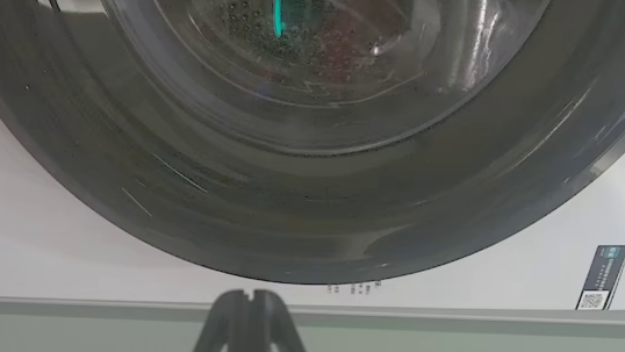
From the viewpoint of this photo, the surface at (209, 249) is 453mm away.
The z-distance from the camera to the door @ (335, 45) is 459mm.
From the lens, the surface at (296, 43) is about 463mm away.
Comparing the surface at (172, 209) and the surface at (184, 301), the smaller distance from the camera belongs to the surface at (172, 209).
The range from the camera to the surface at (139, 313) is 566mm.
